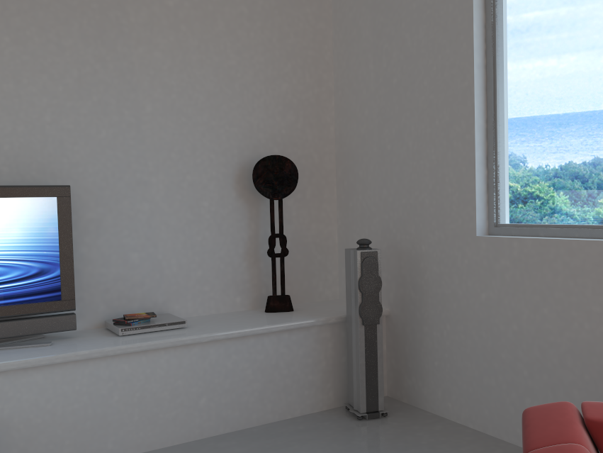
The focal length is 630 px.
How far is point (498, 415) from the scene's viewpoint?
3683 millimetres

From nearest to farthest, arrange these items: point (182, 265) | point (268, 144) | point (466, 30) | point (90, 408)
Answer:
point (90, 408), point (466, 30), point (182, 265), point (268, 144)

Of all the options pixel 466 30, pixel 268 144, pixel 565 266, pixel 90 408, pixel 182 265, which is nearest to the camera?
pixel 565 266

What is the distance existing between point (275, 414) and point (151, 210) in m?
1.59

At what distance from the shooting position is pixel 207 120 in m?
4.48

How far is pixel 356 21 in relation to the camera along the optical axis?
4.74 m

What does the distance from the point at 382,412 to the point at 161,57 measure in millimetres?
2801

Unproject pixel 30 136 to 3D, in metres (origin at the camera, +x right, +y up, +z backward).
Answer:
(-1.65, 0.55, -3.89)

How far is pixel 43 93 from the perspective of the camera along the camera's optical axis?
12.9ft

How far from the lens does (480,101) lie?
149 inches

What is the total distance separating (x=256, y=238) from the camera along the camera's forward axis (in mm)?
4698

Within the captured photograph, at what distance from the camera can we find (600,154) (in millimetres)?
3200

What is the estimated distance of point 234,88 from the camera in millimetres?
4586

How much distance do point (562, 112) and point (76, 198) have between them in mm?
2953

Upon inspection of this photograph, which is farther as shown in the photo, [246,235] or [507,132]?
[246,235]

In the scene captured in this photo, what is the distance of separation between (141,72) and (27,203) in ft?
3.85

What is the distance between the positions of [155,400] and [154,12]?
254 cm

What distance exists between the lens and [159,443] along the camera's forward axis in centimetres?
371

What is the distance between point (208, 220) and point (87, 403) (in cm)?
152

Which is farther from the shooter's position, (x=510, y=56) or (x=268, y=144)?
(x=268, y=144)

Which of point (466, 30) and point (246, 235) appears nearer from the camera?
point (466, 30)

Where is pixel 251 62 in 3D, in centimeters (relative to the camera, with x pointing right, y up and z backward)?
(-36, 121, -466)

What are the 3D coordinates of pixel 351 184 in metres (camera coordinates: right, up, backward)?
(0.39, 0.32, -4.87)
